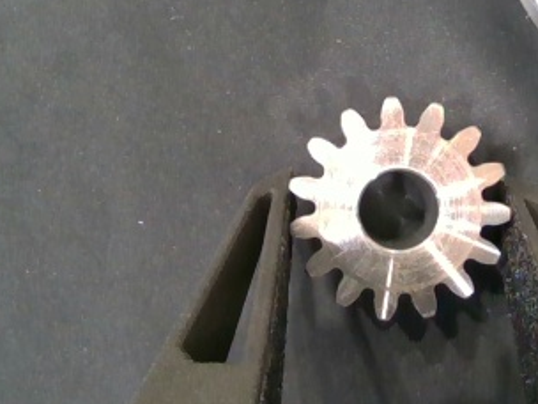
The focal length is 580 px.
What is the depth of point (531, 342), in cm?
9.8
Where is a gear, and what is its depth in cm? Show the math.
Position in the image: (422, 245)
Endpoints: (390, 98), (407, 294)
Size in the image = √((407 - 390)² + (294 - 98)²) = 197 px
Physical size ≈ 3.9 cm
Depth = focal length · physical size / size in the image = 580 · 3.9 / 197 = 11.5 cm
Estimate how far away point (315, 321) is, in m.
0.14
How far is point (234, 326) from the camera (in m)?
0.09
